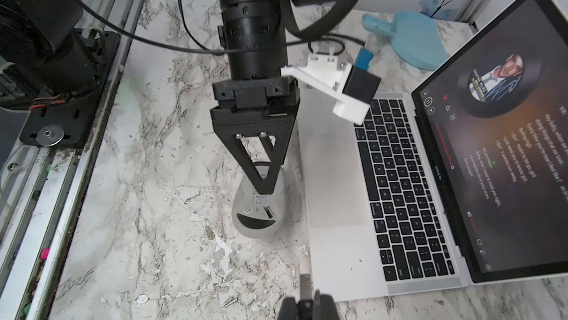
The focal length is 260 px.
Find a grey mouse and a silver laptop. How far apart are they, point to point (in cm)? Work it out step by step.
Grey mouse: pixel (257, 216), depth: about 26.4 cm
Silver laptop: pixel (332, 191), depth: about 36.9 cm
Difference in the image plane: about 9.0 cm
Depth difference = 36.9 - 26.4 = 10.5 cm
Distance = sqrt(difference in the image plane^2 + depth difference^2) = sqrt(9.0^2 + 10.5^2) = 13.8 cm
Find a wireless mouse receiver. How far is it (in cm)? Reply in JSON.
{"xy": [305, 284], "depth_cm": 10.6}
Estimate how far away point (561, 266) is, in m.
0.267
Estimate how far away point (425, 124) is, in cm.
43.6
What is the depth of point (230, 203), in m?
0.347
